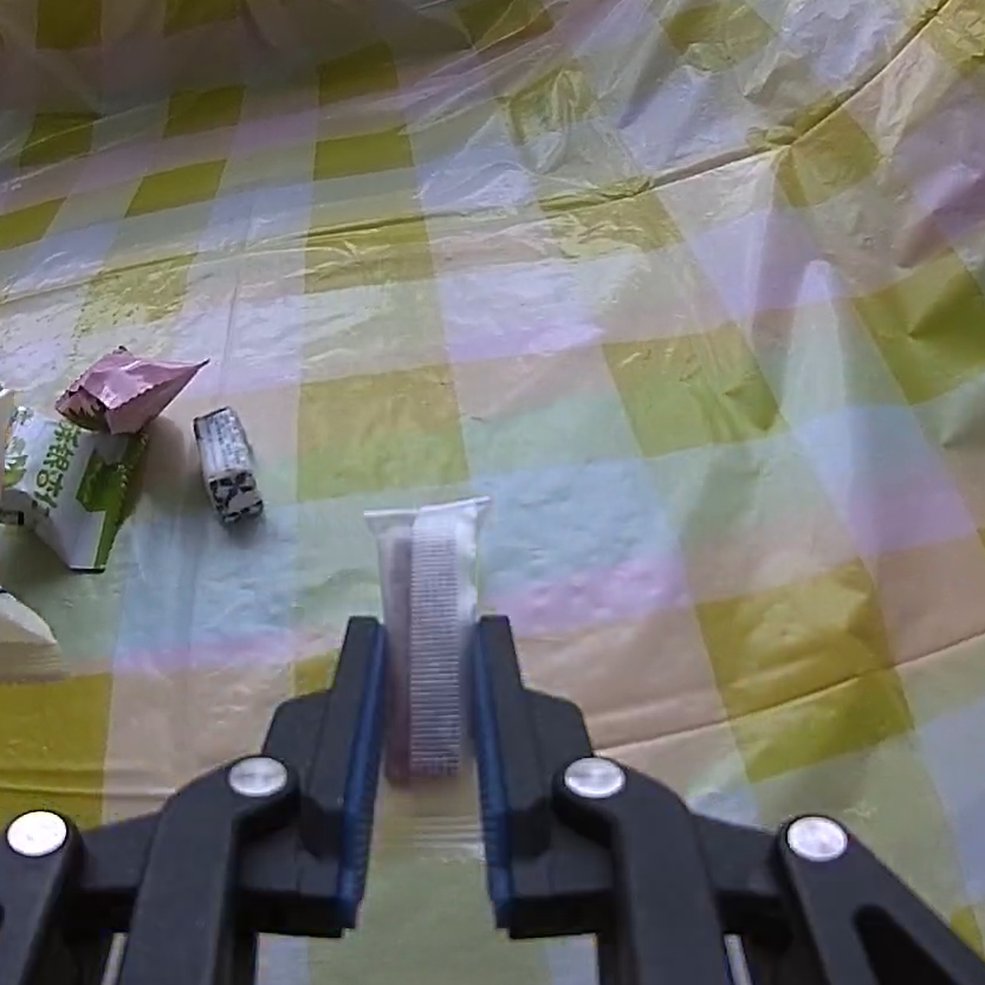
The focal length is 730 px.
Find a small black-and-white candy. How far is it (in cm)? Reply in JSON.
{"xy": [229, 481], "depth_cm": 21.6}
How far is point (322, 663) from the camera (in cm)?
19.3
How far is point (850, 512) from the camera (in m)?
0.203
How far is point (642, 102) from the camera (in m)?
0.351
